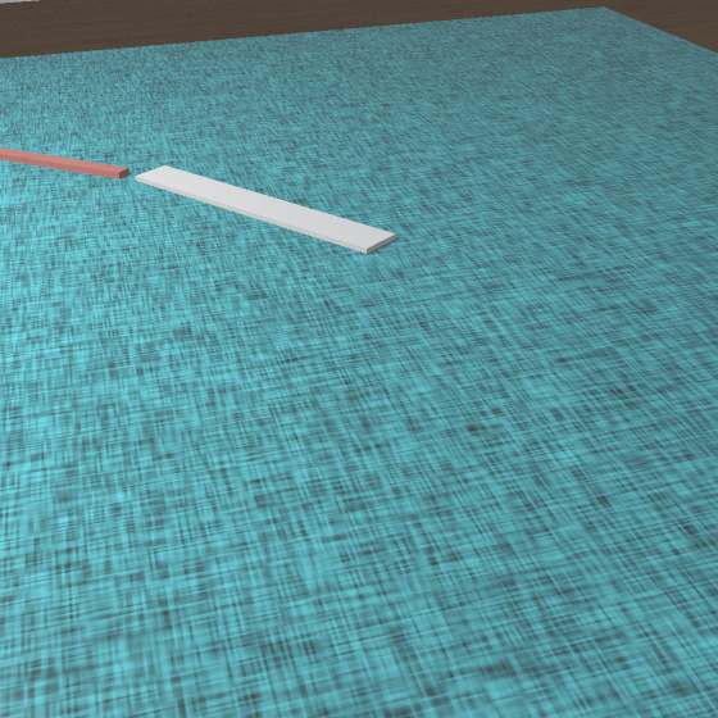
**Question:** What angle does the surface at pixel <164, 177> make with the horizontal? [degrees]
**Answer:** 1°

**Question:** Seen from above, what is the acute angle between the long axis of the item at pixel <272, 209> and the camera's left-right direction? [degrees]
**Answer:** 40°

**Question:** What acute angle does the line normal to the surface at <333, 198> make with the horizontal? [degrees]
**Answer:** 90°

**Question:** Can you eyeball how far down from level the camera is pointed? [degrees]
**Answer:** 30°

